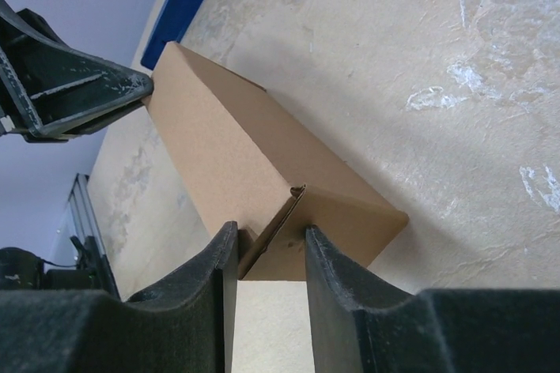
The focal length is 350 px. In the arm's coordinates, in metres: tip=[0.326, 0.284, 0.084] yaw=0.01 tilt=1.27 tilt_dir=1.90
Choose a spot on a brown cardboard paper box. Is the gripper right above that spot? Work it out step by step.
Brown cardboard paper box: pixel (267, 179)
Spot straight below the gripper: (372, 243)
Error right in the image ≈ 0.008 m (measured parallel to the ground, though from here the point appears left of the landing spot)
Error up in the image ≈ 0.019 m
Image right, in the arm's axes = (cos(yaw), sin(yaw)) = (cos(0.01), sin(0.01)) = (1.000, 0.010)
Image up, in the arm's axes = (-sin(yaw), cos(yaw)) = (-0.010, 1.000)
Move = error right * image right + error up * image up = 0.008 * (1.000, 0.010) + 0.019 * (-0.010, 1.000) = (0.008, 0.019) m
New position = tip + move = (0.326, 0.284) + (0.008, 0.019) = (0.334, 0.303) m
Length of the move = sqrt(0.008^2 + 0.019^2) = 0.021 m
Lined up (within 0.02 m)? 0.021 >= 0.02, so no
